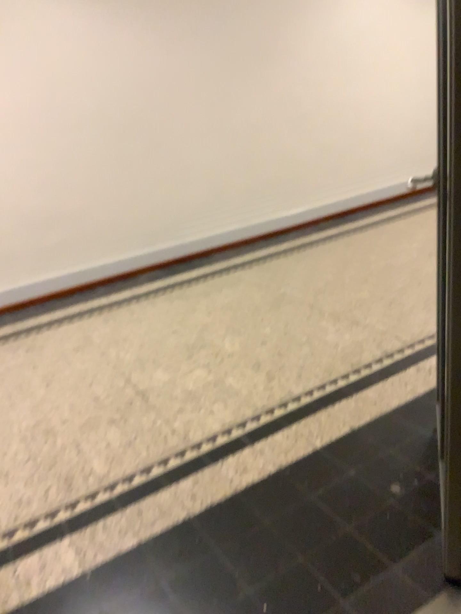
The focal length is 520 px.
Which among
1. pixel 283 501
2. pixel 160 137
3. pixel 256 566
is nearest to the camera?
pixel 256 566

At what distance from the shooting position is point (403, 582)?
154cm

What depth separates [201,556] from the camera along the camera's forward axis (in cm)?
171

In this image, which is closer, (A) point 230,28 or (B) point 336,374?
(B) point 336,374

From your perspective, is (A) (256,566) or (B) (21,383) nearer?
(A) (256,566)

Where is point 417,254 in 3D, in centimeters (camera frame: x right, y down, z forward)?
(156, -38, 429)

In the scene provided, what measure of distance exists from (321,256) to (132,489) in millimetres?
3107

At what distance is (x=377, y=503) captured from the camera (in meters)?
1.81

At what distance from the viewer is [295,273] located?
4.53 metres

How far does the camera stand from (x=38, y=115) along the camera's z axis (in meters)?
4.27

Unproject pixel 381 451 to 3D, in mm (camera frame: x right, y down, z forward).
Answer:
(610, 603, 2074)

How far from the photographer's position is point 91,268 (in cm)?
480

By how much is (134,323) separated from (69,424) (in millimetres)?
1338

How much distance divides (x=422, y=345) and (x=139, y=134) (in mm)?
3200

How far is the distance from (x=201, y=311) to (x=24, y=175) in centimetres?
193

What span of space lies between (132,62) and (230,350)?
9.54ft

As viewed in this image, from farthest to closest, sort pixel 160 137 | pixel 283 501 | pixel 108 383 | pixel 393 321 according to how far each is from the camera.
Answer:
pixel 160 137
pixel 393 321
pixel 108 383
pixel 283 501

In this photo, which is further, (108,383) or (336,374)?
(108,383)

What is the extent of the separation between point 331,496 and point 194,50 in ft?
14.1

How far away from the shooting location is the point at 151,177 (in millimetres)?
4914

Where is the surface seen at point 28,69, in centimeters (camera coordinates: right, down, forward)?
(-161, -185, 416)

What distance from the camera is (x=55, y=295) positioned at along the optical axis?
182 inches

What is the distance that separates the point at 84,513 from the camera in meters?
2.02
